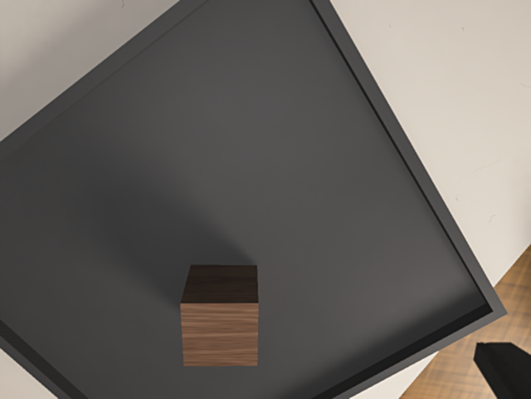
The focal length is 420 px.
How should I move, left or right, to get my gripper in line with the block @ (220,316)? left
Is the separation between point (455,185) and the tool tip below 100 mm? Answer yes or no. no
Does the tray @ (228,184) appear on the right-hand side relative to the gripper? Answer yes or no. no
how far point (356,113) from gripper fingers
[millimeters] 180 mm
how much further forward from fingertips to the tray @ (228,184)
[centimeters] 16.5 cm
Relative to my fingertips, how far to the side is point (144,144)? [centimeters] left: 6.3 cm
